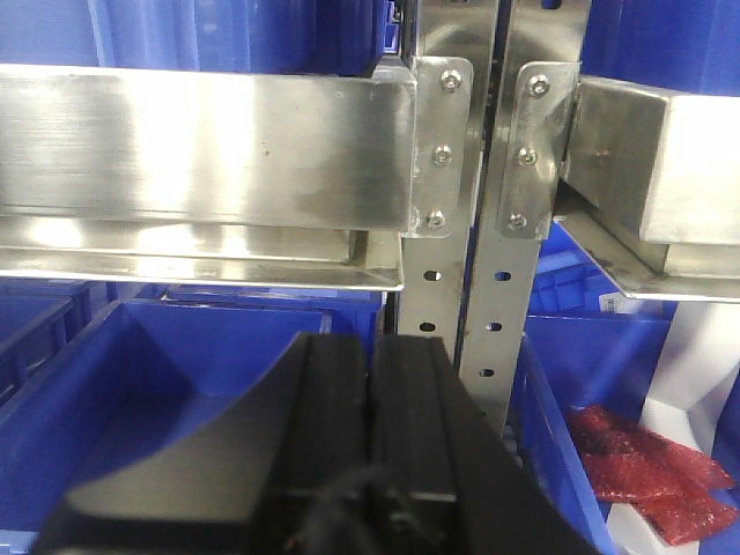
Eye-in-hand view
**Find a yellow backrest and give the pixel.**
No yellow backrest in this image.

